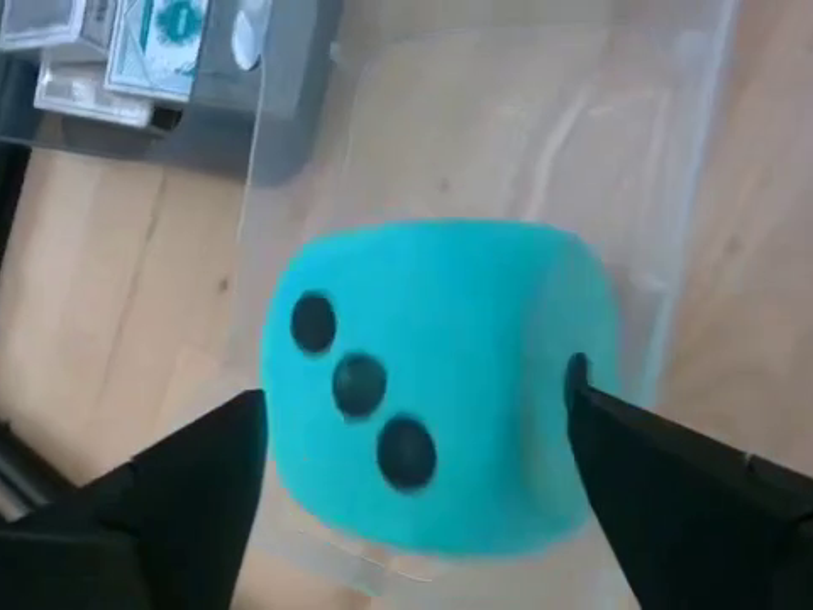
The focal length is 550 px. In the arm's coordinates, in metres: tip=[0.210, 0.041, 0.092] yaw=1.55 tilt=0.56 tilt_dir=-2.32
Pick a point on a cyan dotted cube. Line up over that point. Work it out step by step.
Cyan dotted cube: pixel (434, 409)
Where the gripper would land: (435, 396)
Offset right in the picture ≈ 0.000 m
Offset up in the picture ≈ -0.003 m
Picture right, in the arm's axes = (cos(yaw), sin(yaw)) = (cos(1.55), sin(1.55)) = (0.021, 1.000)
Picture up, in the arm's axes = (-sin(yaw), cos(yaw)) = (-1.000, 0.021)
Move = offset right · picture right + offset up · picture up = 0.000 · (0.021, 1.000) + (-0.003) · (-1.000, 0.021) = (0.003, 0.000) m
Goal = tip + move = (0.210, 0.041) + (0.003, 0.000) = (0.213, 0.041) m
Length of the move = √(0.003² + 0.000²) = 0.003 m
Lined up already (within 0.02 m)? 0.003 < 0.02, so yes
